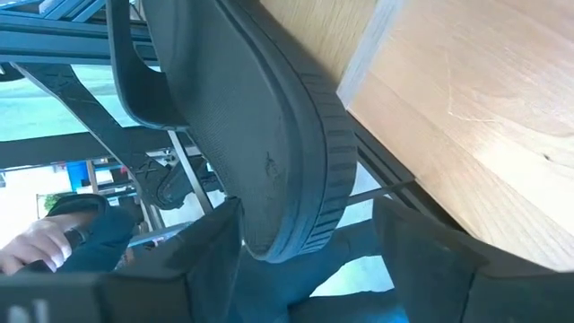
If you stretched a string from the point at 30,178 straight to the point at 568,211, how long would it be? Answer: 420.6 centimetres
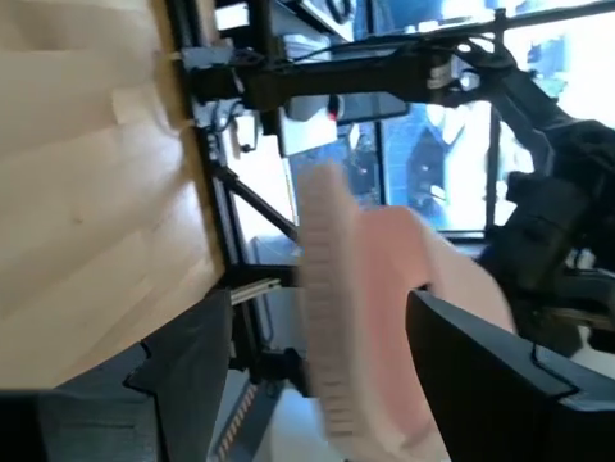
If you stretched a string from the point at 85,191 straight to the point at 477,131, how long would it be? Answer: 326.2 centimetres
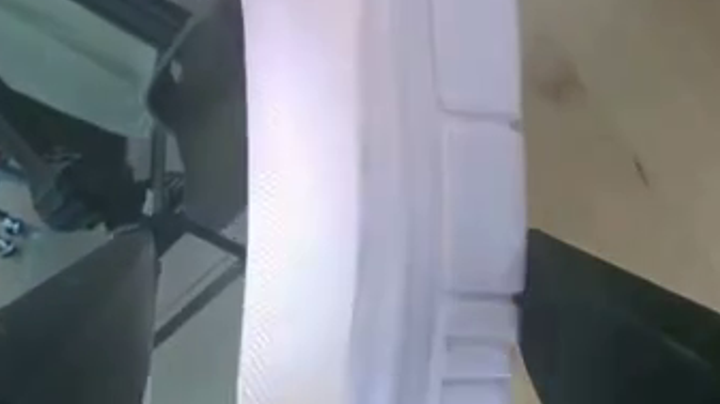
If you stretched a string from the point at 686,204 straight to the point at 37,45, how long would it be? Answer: 326.6 centimetres
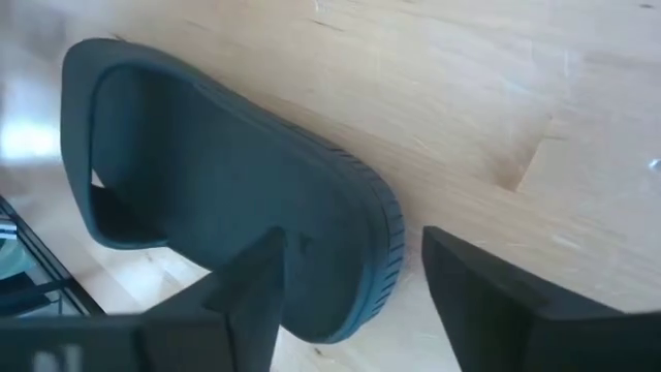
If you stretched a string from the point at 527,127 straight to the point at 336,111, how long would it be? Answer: 7.1 centimetres
